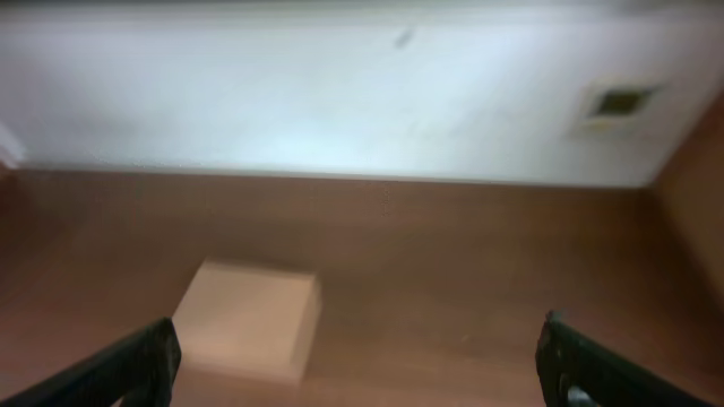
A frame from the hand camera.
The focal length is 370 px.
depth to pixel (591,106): 708 mm
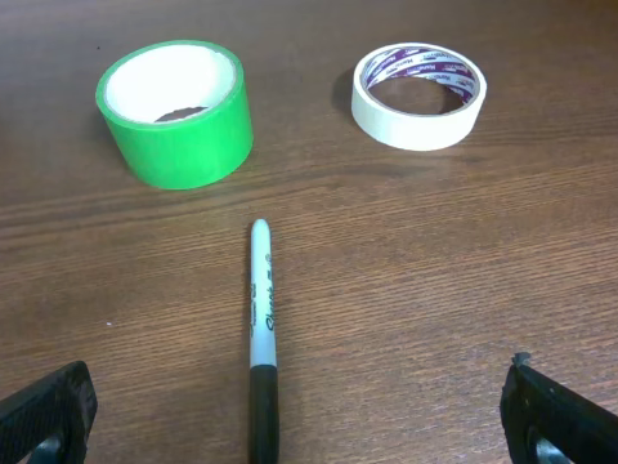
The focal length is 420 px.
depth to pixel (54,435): 80 mm
